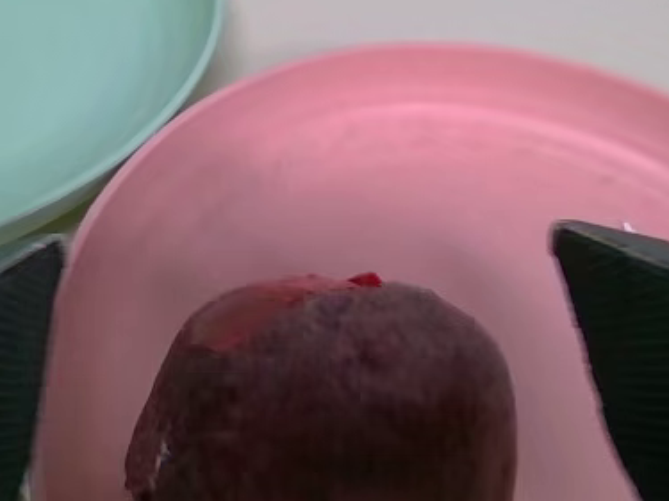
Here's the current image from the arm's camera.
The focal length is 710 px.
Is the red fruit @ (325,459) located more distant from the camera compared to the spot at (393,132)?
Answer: no
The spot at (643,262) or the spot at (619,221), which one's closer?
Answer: the spot at (643,262)
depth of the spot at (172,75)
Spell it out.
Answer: one hundred eighty-four millimetres
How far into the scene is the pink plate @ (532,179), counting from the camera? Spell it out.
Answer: two hundred millimetres
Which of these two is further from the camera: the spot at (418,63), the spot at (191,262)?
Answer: the spot at (418,63)
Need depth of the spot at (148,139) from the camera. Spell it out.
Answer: one hundred sixty-two millimetres
